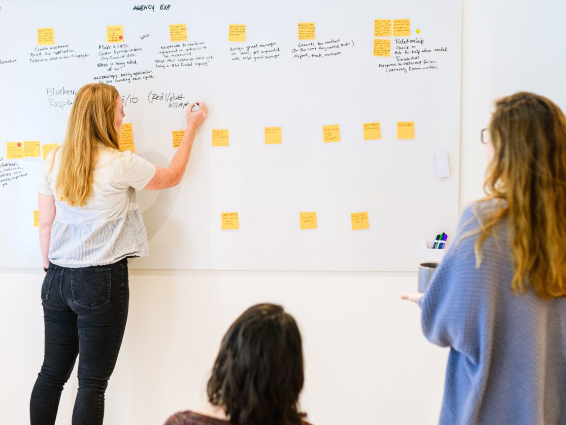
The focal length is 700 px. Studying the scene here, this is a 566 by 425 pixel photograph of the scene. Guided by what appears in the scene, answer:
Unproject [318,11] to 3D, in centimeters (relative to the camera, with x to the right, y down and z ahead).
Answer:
(15, -87, 305)

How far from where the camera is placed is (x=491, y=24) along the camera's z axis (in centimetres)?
309

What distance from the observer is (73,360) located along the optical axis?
9.52ft

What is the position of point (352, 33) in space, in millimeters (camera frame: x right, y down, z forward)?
(296, -772, 3063)

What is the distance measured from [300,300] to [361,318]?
0.93 ft

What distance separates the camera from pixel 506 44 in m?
3.09

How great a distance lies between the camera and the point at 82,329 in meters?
2.77

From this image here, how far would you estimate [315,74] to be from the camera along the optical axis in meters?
3.08

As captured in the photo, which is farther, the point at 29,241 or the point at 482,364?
the point at 29,241

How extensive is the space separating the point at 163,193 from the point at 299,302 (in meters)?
0.77

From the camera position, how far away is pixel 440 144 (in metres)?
3.10

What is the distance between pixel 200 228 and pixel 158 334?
516 millimetres

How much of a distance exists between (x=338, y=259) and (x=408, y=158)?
1.76ft

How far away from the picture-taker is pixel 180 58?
3056 millimetres

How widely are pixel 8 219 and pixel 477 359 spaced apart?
2.27 meters

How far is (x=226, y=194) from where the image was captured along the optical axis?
3.10 m

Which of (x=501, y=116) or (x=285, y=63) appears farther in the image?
(x=285, y=63)

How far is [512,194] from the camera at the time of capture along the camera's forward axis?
150cm

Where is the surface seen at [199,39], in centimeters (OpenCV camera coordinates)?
(-37, -75, 305)

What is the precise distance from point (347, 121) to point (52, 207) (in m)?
1.31
